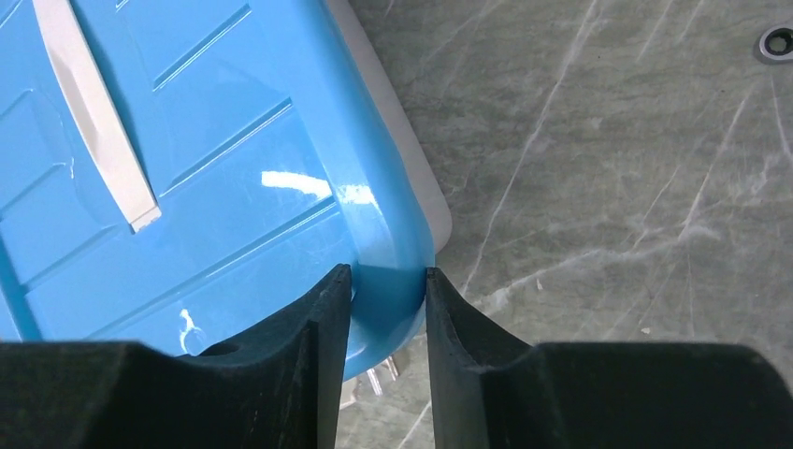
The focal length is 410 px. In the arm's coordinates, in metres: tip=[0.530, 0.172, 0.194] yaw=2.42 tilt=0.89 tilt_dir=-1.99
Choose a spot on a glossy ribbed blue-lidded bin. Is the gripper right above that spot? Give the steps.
Glossy ribbed blue-lidded bin: pixel (260, 137)
Spot straight below the gripper: (388, 273)
Offset right in the picture: about -0.054 m
Offset up in the picture: about 0.052 m
Picture right, in the arm's axes = (cos(yaw), sin(yaw)) = (cos(2.42), sin(2.42)) = (-0.751, 0.661)
Picture up, in the arm's axes = (-sin(yaw), cos(yaw)) = (-0.661, -0.751)
Move = offset right * picture right + offset up * picture up = -0.054 * (-0.751, 0.661) + 0.052 * (-0.661, -0.751) = (0.006, -0.075) m
Goal = tip + move = (0.530, 0.172) + (0.006, -0.075) = (0.536, 0.097) m
Distance to move = sqrt(0.006^2 + (-0.075)^2) = 0.075 m
Lined up (within 0.02 m)? 0.075 >= 0.02, so no
